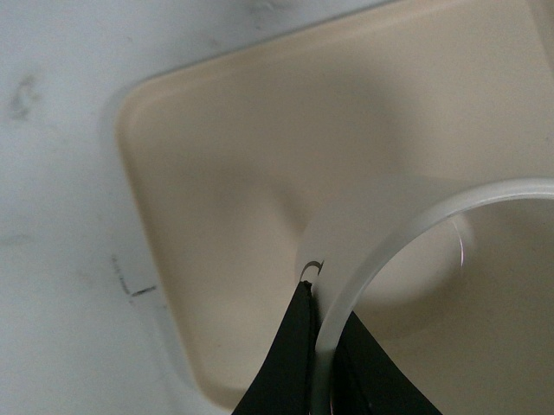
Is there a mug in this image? Yep.
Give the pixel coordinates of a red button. I can't spot any red button.
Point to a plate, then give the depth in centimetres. <217, 172>, 22.1 centimeters
